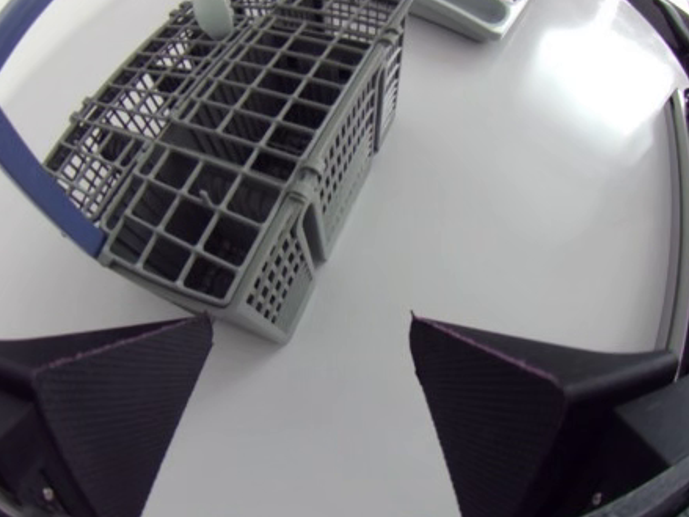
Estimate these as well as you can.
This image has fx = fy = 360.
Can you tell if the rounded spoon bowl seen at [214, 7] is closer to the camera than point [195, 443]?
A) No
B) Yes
B)
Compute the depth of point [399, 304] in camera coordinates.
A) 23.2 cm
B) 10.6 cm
A)
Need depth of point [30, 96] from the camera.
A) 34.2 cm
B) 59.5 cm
A)
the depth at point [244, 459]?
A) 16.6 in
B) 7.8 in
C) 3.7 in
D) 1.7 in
B)
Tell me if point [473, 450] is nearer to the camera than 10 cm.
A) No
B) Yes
B)
